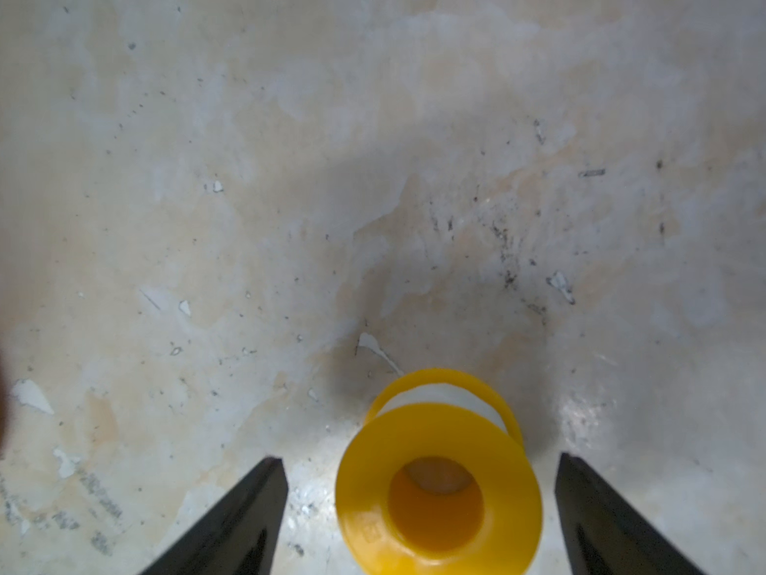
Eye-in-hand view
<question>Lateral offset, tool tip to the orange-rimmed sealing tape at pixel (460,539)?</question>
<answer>Right 1.5 cm</answer>
